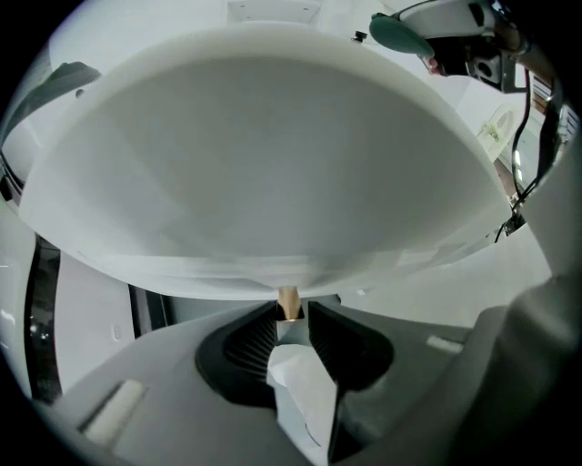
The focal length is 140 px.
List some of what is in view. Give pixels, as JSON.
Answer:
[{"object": "small tan drawer knob", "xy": [288, 303]}]

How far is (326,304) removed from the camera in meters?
0.09

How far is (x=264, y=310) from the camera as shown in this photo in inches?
3.11

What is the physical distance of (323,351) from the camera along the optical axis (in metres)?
0.08

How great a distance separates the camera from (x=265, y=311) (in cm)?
7.8

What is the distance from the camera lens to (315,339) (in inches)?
3.47
